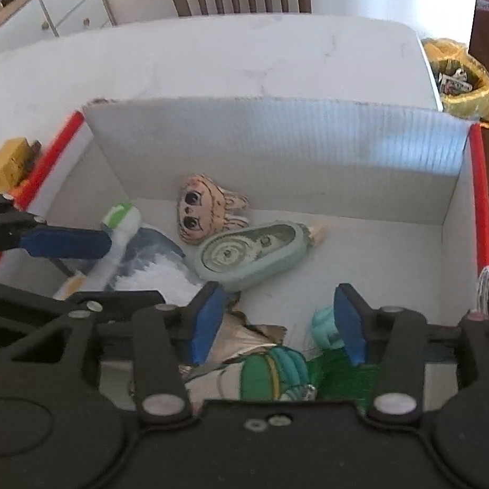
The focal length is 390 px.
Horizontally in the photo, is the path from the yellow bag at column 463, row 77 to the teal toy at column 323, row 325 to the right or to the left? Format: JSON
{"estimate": "left"}
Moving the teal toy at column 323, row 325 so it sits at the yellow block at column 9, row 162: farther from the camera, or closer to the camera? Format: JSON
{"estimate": "farther"}
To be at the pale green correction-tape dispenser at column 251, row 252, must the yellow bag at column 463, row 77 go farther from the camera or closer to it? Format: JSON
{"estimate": "closer"}
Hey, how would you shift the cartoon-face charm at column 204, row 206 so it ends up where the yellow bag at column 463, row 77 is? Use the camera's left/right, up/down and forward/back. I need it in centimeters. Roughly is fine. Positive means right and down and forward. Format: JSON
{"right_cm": 64, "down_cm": -40, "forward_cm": 83}
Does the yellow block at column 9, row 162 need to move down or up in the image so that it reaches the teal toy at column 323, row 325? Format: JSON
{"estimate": "down"}
